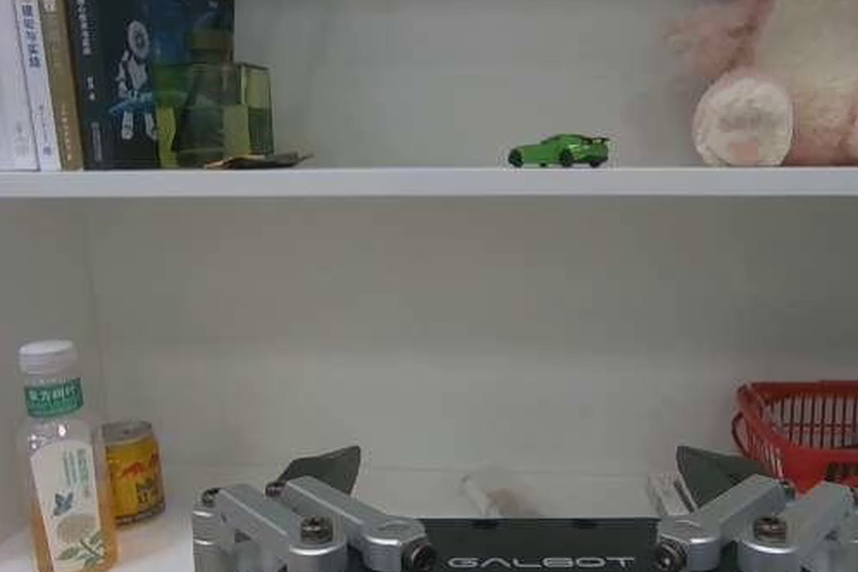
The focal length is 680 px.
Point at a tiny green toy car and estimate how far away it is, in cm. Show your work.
Position in the image: (569, 149)
Opposite edges: (512, 150), (609, 152)
Span in the image = sqrt((609 - 512)**2 + (152 - 150)**2) = 97 px
Actual span ~ 7.6 cm
Distance from the camera = focal length * actual span / span in the image = 680 * 7.6 / 97 = 53.3 cm
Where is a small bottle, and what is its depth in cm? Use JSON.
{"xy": [66, 483], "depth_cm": 55.5}
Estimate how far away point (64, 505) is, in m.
0.56
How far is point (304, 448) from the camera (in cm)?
78.4
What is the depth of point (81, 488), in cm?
56.3
